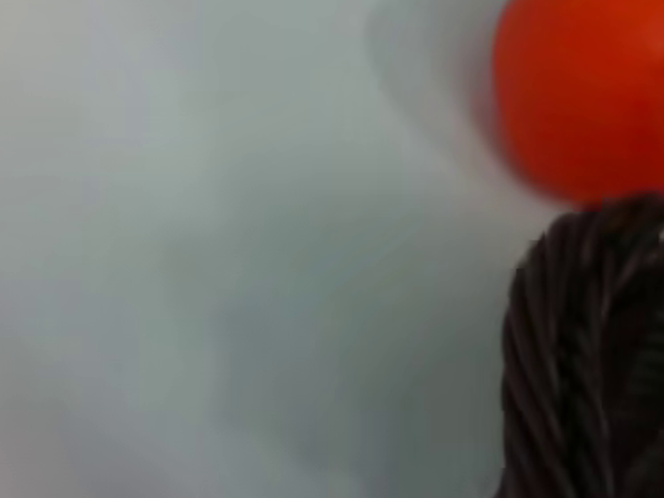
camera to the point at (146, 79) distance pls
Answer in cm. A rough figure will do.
Estimated at 35 centimetres.
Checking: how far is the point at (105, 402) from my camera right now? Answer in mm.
About 298 millimetres.
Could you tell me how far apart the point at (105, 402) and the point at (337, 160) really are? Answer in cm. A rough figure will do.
Best guess: 11 centimetres.
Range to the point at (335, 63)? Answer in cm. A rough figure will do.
I'd estimate 37 centimetres.
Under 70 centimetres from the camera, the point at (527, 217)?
Yes
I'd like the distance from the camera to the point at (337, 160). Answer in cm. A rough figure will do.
35 centimetres or so.
